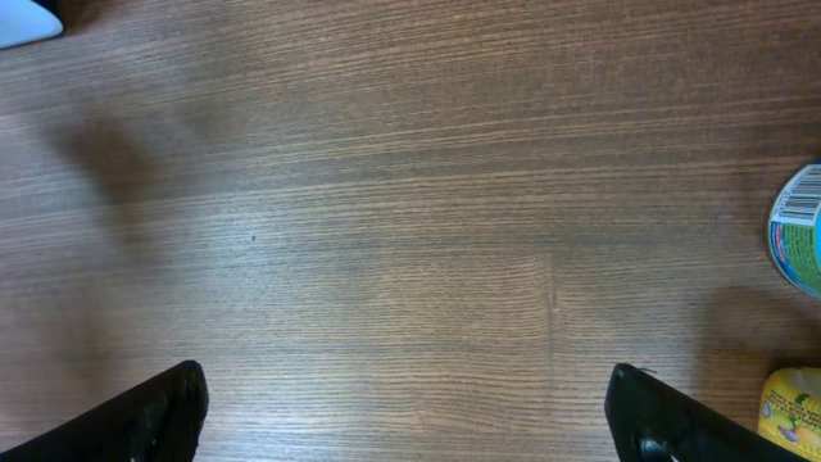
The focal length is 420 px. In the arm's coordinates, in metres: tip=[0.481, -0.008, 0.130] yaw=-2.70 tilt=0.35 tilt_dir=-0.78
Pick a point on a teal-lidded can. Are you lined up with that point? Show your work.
Teal-lidded can: at (793, 235)
Spot straight below the gripper: (438, 268)
Error right in the image ≈ 0.161 m
Error up in the image ≈ 0.025 m
Image right, in the arm's axes = (cos(yaw), sin(yaw)) = (cos(-2.70), sin(-2.70)) = (-0.904, -0.427)
Image up, in the arm's axes = (-sin(yaw), cos(yaw)) = (0.427, -0.904)
Move = error right × image right + error up × image up = 0.161 × (-0.904, -0.427) + 0.025 × (0.427, -0.904) = (-0.135, -0.091) m
New position = tip + move = (0.481, -0.008) + (-0.135, -0.091) = (0.346, -0.099) m
Length of the move = √((-0.135)² + (-0.091)²) = 0.163 m
Lined up (within 0.02 m)? 0.163 ≥ 0.02, so no
